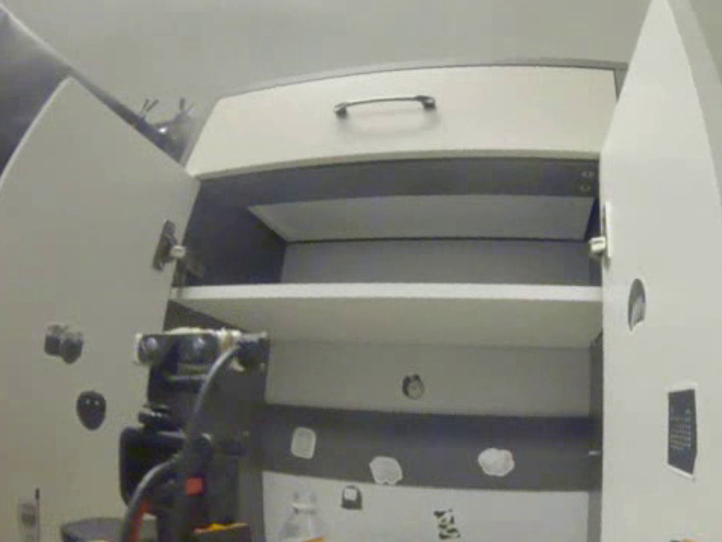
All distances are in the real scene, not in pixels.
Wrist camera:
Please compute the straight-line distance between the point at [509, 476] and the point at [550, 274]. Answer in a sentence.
The actual distance between the point at [509, 476] and the point at [550, 274] is close to 358 millimeters.
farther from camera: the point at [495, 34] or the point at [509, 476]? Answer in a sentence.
In terms of distance to the camera, between the point at [495, 34] and the point at [509, 476] the larger belongs to the point at [495, 34].
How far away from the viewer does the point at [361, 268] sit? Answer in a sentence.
Along the camera's viewing axis, the point at [361, 268] is 794 millimeters out.
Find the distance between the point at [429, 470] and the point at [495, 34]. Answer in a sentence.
The distance separating the point at [429, 470] and the point at [495, 34] is roughly 2113 millimeters.
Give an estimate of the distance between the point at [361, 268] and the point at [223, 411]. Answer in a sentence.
The straight-line distance between the point at [361, 268] and the point at [223, 411] is 329 millimeters.
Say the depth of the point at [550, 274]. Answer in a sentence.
The distance from the camera to the point at [550, 274] is 704 millimeters.
